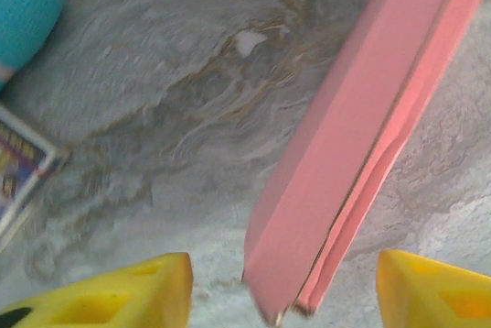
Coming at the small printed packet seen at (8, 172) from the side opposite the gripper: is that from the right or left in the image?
Left.

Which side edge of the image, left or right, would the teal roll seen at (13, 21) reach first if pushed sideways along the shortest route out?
Left.

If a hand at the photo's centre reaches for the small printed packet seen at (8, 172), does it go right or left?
Left.

